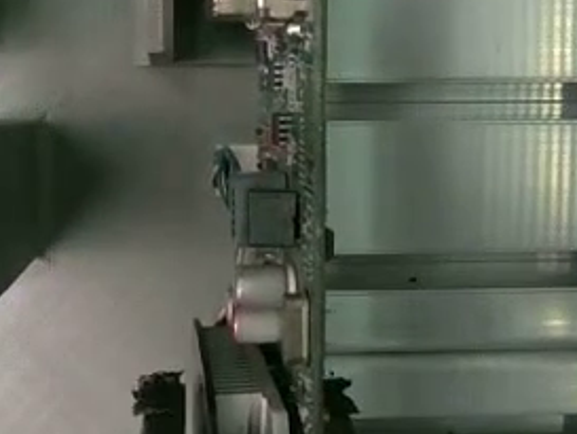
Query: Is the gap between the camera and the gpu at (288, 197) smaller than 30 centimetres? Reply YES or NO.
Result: YES
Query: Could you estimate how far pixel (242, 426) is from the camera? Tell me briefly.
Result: Estimated at 12 centimetres.
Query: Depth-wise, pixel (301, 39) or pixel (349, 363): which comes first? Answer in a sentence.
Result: Pixel (301, 39) is in front.
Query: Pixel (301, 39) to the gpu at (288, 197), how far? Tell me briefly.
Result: About 2 centimetres.
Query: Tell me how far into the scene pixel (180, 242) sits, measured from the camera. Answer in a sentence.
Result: That's 19 centimetres.
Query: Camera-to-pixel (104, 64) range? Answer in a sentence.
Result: Pixel (104, 64) sits about 18 centimetres away.
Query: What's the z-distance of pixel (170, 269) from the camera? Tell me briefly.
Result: Depth: 19 centimetres.
